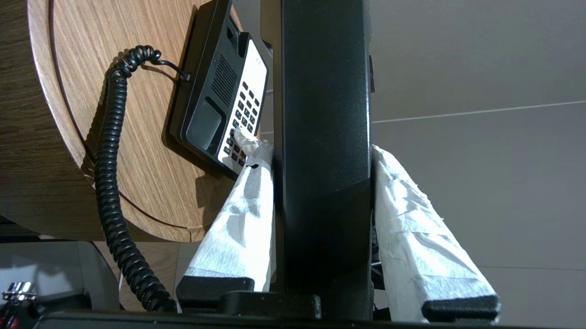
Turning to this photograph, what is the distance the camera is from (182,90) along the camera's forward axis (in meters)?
0.35

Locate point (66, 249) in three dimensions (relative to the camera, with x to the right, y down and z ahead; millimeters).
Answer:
(-430, 152, 557)

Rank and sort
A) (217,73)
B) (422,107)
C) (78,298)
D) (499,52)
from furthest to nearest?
(422,107) > (499,52) > (78,298) > (217,73)

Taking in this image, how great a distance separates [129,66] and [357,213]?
0.28 m

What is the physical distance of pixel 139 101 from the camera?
0.31m

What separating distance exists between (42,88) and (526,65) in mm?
1020

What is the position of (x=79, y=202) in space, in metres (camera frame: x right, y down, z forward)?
(-0.192, 0.030, 0.264)

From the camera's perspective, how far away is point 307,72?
0.10 meters

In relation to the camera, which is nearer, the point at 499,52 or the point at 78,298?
the point at 78,298

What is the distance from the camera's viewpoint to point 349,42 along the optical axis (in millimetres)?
97

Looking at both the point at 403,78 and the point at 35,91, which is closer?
the point at 35,91

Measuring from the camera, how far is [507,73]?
32.76 inches

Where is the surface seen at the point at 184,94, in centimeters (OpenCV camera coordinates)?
(-12.9, -8.8, 35.0)

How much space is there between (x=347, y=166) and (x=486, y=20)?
790 mm

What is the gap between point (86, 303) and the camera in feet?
1.96

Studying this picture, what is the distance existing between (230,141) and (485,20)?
65.8cm

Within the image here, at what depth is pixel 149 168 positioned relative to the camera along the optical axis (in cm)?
31.6

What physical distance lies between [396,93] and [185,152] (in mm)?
767

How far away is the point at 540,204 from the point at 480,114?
0.33 meters

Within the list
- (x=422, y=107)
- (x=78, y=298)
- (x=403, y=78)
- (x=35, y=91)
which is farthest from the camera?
(x=422, y=107)

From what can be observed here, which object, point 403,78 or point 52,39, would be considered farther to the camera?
point 403,78

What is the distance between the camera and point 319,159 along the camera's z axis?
9.7 centimetres

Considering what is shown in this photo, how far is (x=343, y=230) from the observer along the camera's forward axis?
9.7cm
